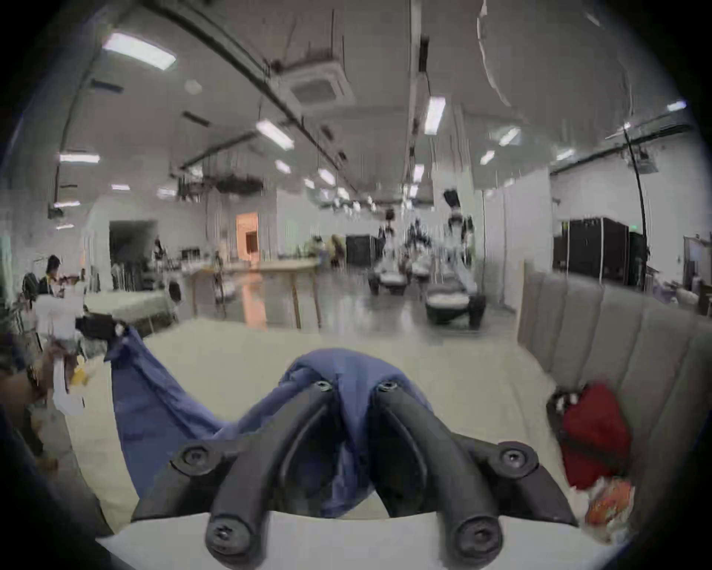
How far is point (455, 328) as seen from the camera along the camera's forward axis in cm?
217.2

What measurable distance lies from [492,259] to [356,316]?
7.943 feet

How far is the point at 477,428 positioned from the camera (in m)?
0.384

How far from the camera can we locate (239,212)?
688.2cm

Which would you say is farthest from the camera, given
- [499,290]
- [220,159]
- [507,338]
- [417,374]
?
[220,159]

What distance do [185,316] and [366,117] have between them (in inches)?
276.46

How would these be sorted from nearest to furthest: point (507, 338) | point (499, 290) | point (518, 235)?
point (507, 338)
point (518, 235)
point (499, 290)

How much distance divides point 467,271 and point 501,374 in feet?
6.013

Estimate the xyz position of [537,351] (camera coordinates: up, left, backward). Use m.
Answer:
(-0.255, -0.695, -0.585)

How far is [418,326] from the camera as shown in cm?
234.9

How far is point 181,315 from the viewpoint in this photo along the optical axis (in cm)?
223.4

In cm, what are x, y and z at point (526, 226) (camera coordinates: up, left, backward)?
(73.2, -210.9, -198.4)

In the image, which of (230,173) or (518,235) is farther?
(230,173)

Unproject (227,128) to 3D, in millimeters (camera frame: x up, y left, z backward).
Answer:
(4854, 3978, -4493)

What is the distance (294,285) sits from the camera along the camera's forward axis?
1.957m

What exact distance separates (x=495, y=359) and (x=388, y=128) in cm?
761.7

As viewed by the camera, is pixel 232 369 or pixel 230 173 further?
pixel 230 173

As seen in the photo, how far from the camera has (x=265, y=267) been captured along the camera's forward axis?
192.6 cm

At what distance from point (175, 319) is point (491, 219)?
460.9 cm

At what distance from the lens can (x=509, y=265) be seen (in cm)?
247.7

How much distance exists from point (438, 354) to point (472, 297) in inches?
63.92

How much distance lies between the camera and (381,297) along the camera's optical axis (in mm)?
3751

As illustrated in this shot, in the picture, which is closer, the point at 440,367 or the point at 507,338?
the point at 440,367
